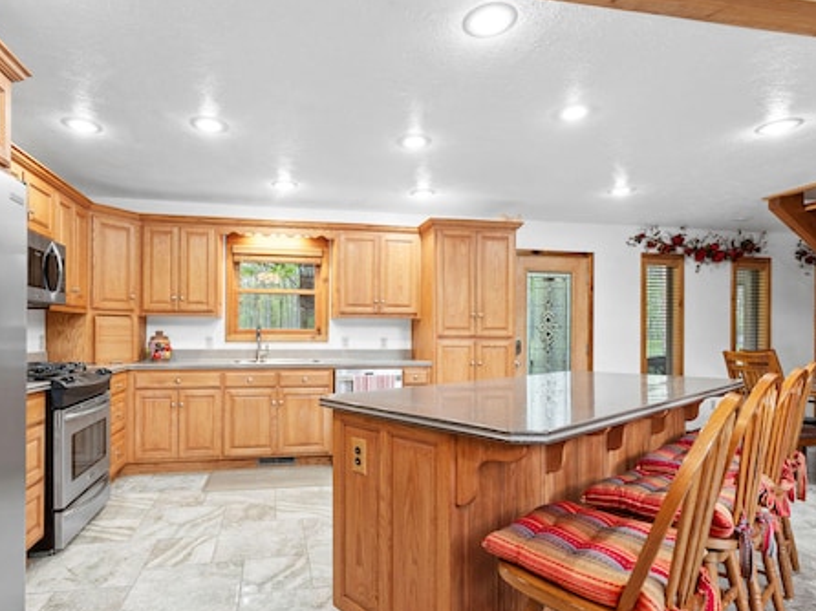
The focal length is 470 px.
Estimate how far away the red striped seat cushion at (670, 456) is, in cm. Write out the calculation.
Opposite edges: (634, 467), (698, 432)
Actual span ≈ 28.7 cm
Span in the image = √((698 − 634)² + (467 − 432)²) = 73 px
Distance = focal length × actual span / span in the image = 470 × 28.7 / 73 = 184.8 cm
